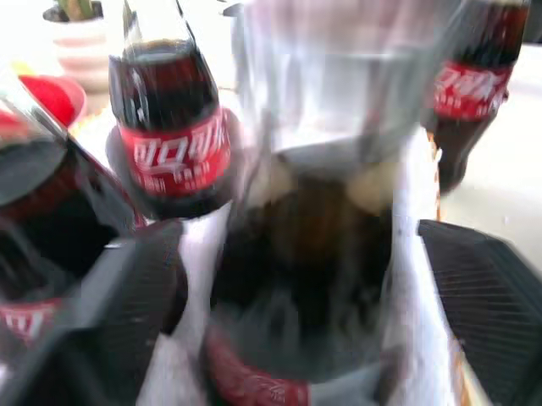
The distance between the lens and the point at (x=197, y=167) is 16.7 centimeters.
In this image, the depth of the point at (x=472, y=24) is roughly 19.9 centimeters.
As the crow flies, the point at (x=151, y=81) to the point at (x=196, y=172) is 4.8 centimeters.
In camera coordinates, the point at (x=151, y=81) has a depth of 14.3 centimeters.
